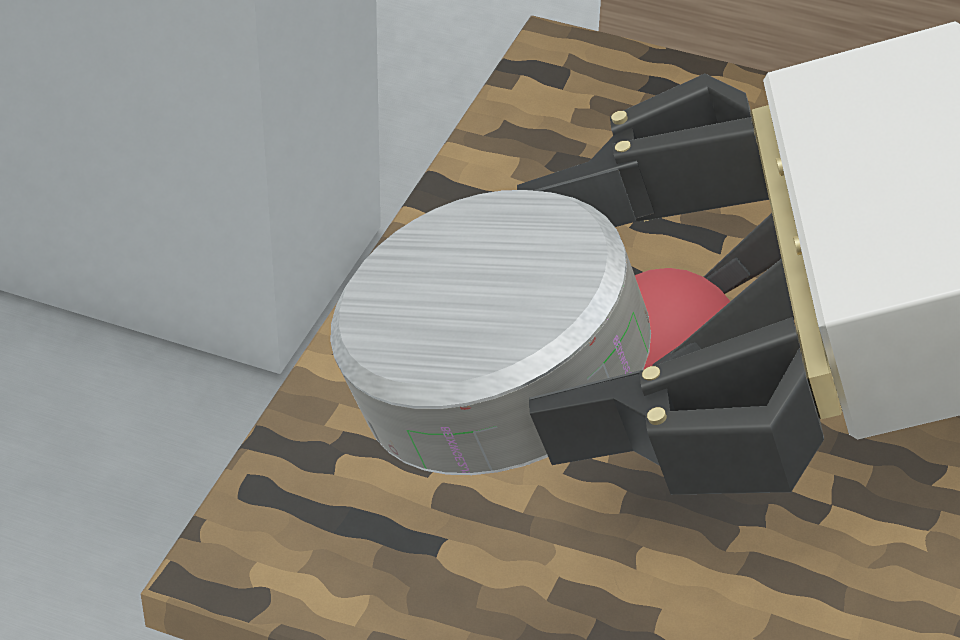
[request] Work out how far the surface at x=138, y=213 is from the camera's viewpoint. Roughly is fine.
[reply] 76 inches
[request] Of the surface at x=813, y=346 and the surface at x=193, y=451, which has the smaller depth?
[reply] The surface at x=813, y=346
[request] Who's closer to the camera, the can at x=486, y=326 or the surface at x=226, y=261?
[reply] The can at x=486, y=326
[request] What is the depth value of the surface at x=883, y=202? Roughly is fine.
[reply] 20 inches
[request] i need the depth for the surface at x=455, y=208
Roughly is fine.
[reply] 22 inches
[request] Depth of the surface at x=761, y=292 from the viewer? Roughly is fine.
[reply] 32 inches
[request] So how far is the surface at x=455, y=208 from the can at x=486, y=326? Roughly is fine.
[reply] 2 inches
